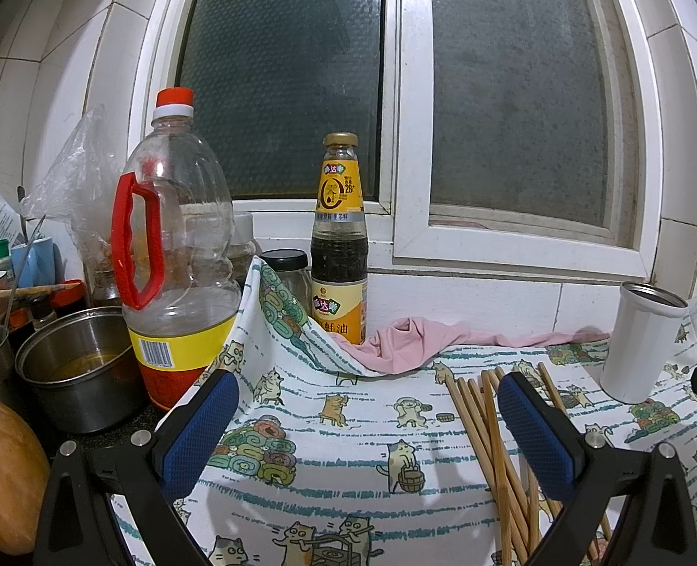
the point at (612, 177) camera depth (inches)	11.5
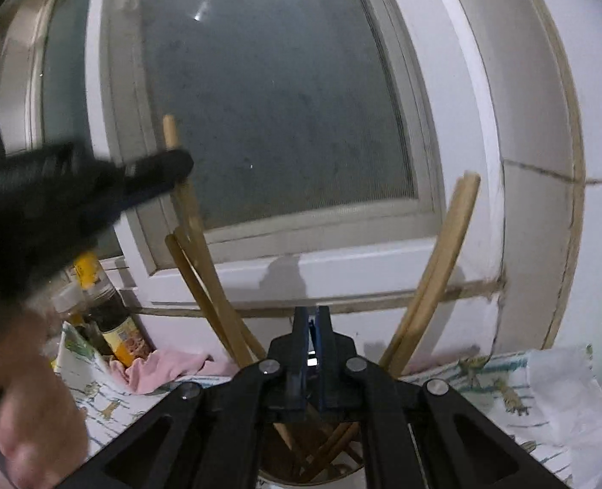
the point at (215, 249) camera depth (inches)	10.7
